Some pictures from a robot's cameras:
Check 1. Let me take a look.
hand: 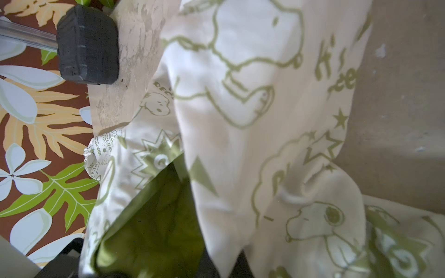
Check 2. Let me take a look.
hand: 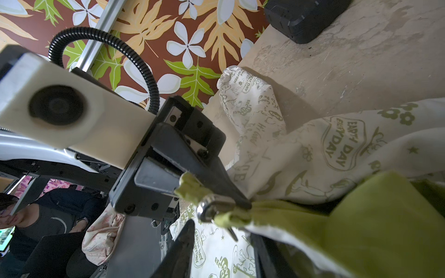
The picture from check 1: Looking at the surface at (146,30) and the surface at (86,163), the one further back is the surface at (86,163).
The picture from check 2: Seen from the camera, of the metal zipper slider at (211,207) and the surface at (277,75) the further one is the surface at (277,75).
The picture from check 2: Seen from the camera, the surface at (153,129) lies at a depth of 14 cm.
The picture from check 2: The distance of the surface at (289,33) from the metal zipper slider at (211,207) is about 46 cm.
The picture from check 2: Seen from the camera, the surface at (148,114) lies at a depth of 14 cm.
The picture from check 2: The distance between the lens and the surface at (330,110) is 28 cm.
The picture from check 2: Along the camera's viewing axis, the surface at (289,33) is 40 cm out.
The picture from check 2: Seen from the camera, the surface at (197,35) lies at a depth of 59 cm.
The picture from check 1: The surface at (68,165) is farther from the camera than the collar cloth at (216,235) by 46 cm.
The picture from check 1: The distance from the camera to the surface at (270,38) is 5 cm.
